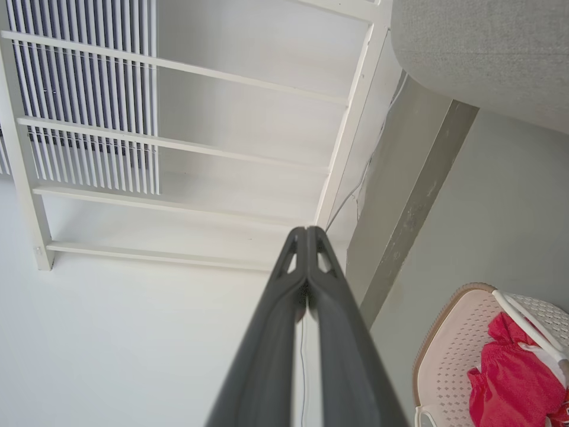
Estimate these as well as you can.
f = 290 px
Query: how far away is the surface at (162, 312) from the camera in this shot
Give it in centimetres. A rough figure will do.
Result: 95 cm.
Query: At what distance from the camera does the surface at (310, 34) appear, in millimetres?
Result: 861 mm.
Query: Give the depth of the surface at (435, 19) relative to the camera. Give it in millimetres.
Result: 272 mm.
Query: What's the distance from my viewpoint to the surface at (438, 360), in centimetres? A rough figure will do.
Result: 49 cm.
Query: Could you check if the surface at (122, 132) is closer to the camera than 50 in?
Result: Yes.
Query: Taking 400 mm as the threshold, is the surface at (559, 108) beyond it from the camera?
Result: No.
